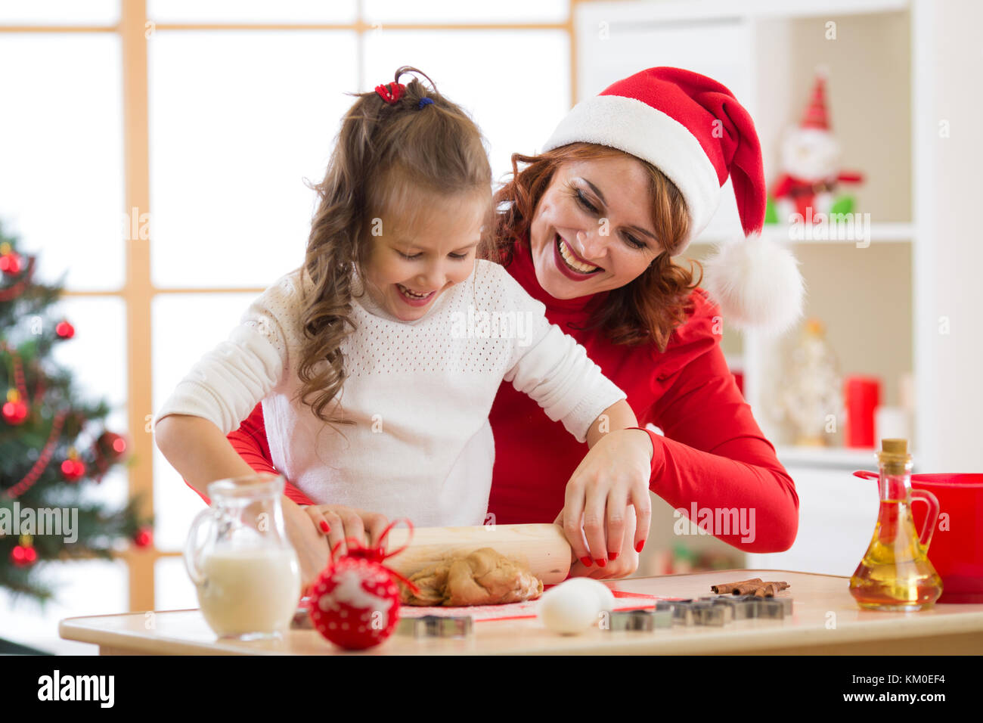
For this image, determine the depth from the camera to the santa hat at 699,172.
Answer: 1.9 meters
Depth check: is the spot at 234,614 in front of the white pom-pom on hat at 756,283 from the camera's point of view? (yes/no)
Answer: yes
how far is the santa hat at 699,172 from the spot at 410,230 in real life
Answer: 0.4 meters
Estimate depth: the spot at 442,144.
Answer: 1.7 meters
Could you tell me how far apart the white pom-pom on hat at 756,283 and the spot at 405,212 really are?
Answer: 0.6 meters
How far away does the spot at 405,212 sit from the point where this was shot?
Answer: 1.6 meters
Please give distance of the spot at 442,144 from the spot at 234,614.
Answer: 0.6 meters
